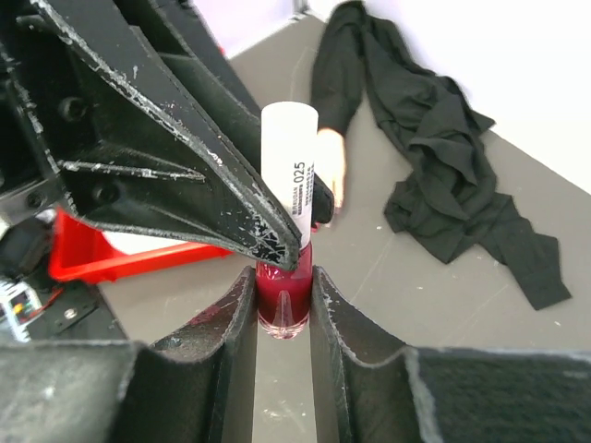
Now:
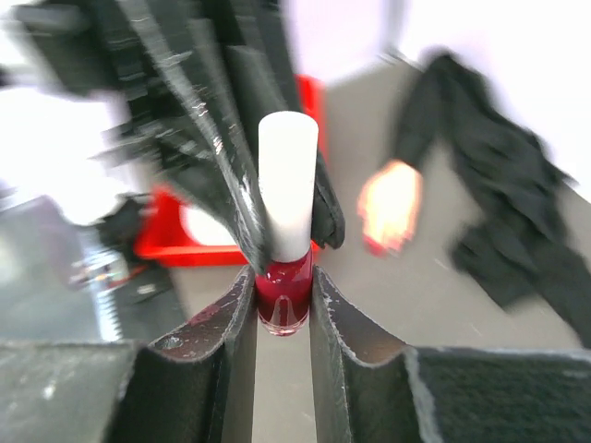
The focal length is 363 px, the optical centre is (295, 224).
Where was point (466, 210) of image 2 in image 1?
[396, 169]
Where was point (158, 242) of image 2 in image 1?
[75, 260]
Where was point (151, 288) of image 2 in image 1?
[74, 311]
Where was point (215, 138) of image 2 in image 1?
moved
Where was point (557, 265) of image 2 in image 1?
[488, 211]
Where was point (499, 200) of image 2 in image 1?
[426, 154]
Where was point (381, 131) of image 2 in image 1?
[302, 97]
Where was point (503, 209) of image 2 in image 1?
[432, 163]
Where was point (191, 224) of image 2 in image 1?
[108, 234]
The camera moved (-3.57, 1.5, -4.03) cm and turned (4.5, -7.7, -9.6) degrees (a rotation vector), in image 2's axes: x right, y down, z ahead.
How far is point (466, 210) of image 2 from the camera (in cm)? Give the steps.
Match in image 1: (396, 169)
Lens distortion: small
Corrected for the turn = (396, 169) rotated by (-4.5, 7.7, 9.6) degrees = (456, 218)
Parallax in x = 456 - 466 = -10 px
Pixels from centre = 456 - 295 = 161 px
Depth = (focal length * move right - pixels from centre * move ahead) / parallax = (363 * (-3.57) - 161 * (-4.03)) / (-10) = (-1295.91 - (-648.83)) / (-10) = -647.08 / (-10) = 64.7 cm
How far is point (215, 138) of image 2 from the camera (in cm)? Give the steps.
Match in image 1: it moved, so can't triangulate
Estimated depth ~ 10.4 cm
